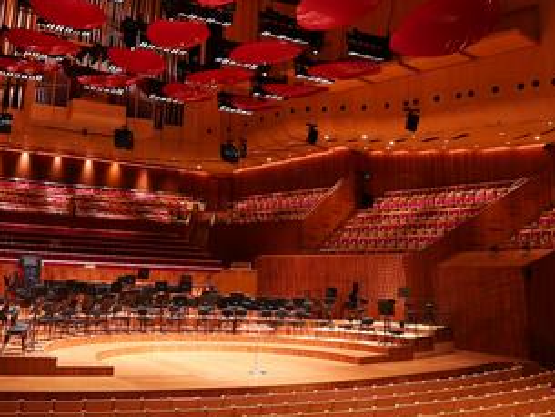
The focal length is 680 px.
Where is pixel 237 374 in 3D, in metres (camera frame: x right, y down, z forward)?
(-0.58, 2.20, 9.51)

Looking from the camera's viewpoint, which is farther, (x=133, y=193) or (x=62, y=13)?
(x=133, y=193)

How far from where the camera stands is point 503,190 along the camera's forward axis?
1837 centimetres

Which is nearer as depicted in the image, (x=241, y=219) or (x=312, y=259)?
(x=312, y=259)

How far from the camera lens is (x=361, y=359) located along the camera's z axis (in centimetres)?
1107

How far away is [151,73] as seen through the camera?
10.8 meters

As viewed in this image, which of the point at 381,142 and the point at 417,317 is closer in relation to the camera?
the point at 417,317

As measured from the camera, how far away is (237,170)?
79.2 feet

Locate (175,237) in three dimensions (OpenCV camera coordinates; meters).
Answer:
(-3.33, 0.91, 21.96)

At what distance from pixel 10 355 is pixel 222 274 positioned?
11072 mm

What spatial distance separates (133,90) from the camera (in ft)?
65.4

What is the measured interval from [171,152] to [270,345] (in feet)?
31.0

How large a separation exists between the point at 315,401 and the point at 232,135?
14.1 metres

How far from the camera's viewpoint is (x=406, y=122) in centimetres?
1566

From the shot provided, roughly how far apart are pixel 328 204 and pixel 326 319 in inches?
225

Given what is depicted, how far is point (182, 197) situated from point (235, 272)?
4.84 meters

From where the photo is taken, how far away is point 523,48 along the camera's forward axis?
13.9 m

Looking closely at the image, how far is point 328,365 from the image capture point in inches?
430

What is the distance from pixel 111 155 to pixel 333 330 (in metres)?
10.6

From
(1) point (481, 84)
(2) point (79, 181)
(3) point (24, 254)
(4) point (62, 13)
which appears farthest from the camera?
(2) point (79, 181)

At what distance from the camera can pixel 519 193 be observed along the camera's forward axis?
17.6 m

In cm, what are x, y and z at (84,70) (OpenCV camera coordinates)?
(-526, -375, 1772)

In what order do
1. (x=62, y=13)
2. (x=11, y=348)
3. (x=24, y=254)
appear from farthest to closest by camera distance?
(x=24, y=254)
(x=11, y=348)
(x=62, y=13)
